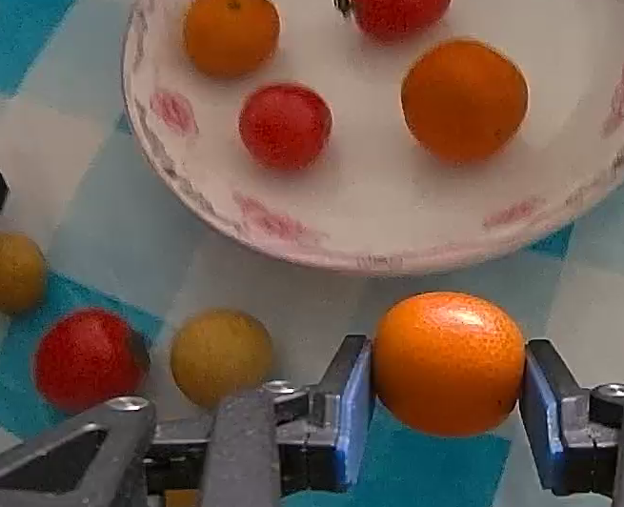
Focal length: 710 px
the spot at pixel (256, 371) observed depth (cm): 19
the spot at pixel (536, 387) depth from viewpoint (cm): 11
farther of the spot at pixel (154, 136) and the spot at pixel (354, 378): spot at pixel (154, 136)
